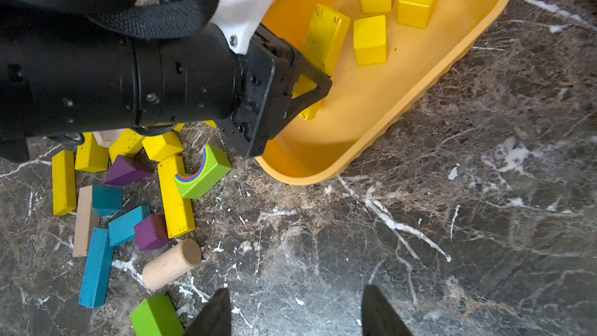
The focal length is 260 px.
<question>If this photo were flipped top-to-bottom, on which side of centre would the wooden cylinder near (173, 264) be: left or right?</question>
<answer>left</answer>
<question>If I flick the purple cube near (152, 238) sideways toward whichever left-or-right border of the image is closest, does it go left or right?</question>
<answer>left</answer>
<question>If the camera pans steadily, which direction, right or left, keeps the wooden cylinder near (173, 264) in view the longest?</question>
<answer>left</answer>
